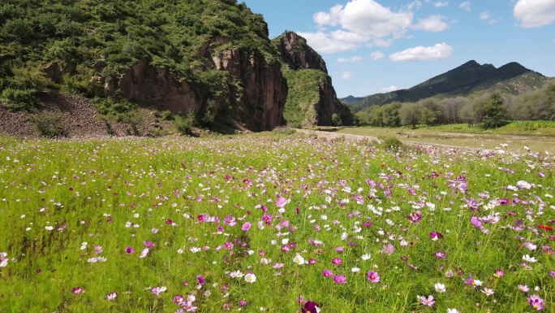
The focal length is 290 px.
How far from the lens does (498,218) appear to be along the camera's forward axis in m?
2.96

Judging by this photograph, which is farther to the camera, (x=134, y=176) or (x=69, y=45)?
(x=69, y=45)

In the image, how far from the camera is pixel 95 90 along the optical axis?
25.7m

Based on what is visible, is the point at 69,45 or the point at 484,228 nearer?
the point at 484,228

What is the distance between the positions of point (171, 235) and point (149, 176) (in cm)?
374

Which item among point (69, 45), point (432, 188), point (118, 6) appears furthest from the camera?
point (118, 6)

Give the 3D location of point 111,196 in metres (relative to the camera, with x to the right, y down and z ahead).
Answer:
(-3.32, 0.79, 5.75)

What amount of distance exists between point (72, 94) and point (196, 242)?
88.0ft

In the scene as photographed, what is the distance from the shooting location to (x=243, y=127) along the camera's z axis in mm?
39188

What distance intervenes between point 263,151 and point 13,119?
19200 mm

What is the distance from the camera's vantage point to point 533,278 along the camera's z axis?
2.72 metres

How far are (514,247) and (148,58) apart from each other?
32813mm

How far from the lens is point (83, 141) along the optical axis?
1370 centimetres

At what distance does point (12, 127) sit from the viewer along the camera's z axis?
19047 mm

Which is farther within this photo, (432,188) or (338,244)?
(432,188)

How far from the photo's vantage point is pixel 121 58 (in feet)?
90.4

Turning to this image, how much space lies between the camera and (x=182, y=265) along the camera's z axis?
11.1 feet

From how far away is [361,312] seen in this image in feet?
8.62

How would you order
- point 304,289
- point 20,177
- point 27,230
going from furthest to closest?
point 20,177, point 27,230, point 304,289

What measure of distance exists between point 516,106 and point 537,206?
3804 inches

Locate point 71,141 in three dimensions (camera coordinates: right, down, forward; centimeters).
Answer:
(-977, -69, 1367)

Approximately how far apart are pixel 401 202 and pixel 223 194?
3.22 metres

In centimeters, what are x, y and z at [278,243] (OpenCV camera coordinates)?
(2, 110, 363)
